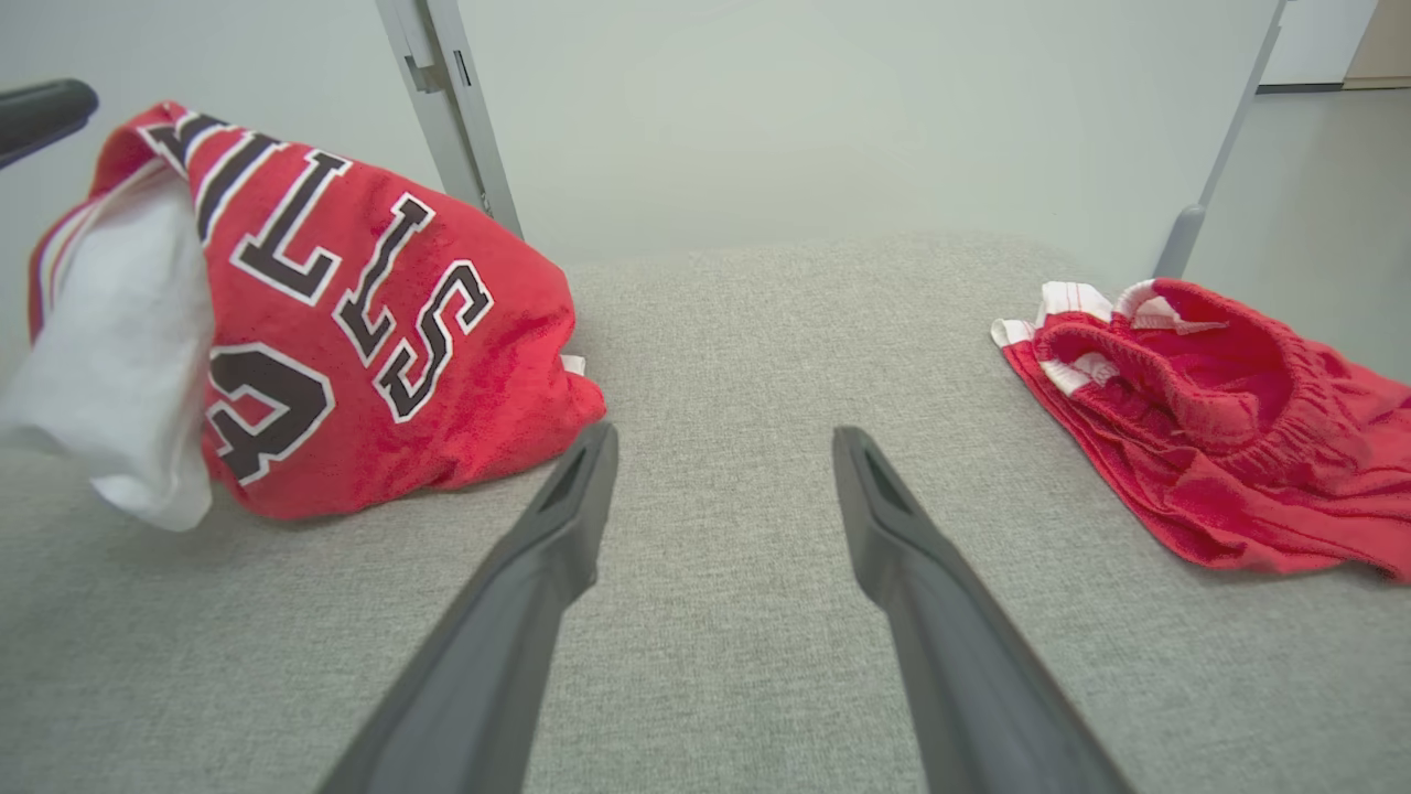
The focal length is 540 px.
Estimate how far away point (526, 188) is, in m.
0.669
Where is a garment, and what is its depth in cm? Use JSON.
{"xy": [1241, 433], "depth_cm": 17.7}
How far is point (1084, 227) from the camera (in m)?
0.757
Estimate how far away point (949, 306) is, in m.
0.328
